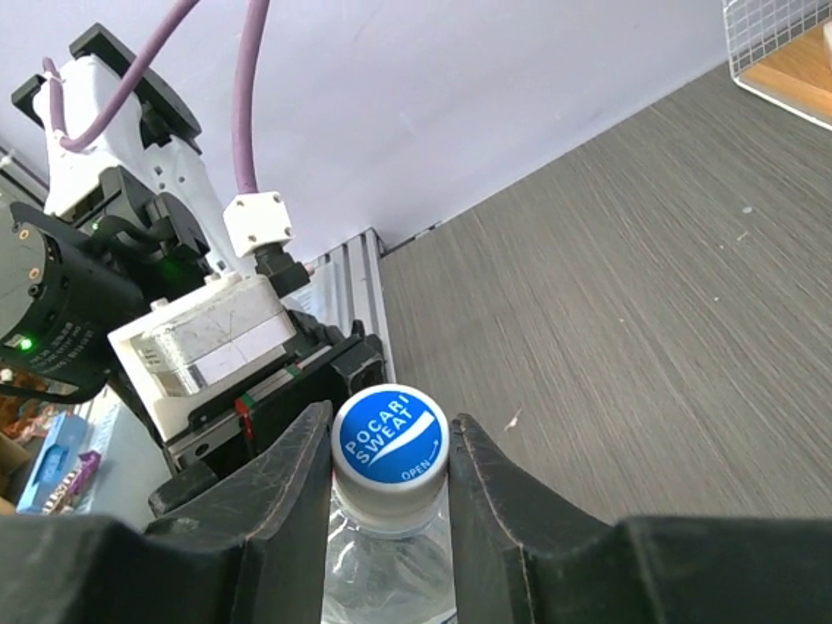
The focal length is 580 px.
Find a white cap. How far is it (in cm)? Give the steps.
Location: (391, 428)
Endpoints: (391, 384), (391, 530)
Span in the image = 530 − 384 = 146 px
Actual span ≈ 3.3 cm
Distance = focal length × actual span ÷ span in the image = 580 × 3.3 ÷ 146 = 13.1 cm
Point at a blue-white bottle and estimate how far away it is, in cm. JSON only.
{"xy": [402, 579], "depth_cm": 14.5}
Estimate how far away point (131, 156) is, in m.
0.365
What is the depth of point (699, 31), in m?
0.636
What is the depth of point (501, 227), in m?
0.643
